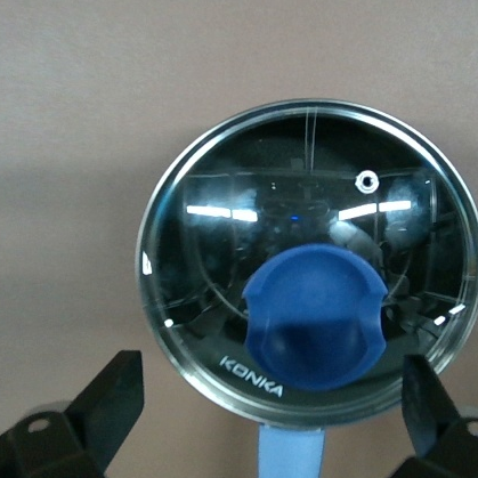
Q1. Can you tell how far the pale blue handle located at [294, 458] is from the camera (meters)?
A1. 0.243m.

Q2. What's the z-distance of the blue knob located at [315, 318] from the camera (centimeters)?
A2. 17.9cm.

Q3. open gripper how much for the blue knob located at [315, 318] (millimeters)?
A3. 53mm.

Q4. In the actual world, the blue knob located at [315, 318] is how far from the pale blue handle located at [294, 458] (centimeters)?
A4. 11.2cm.

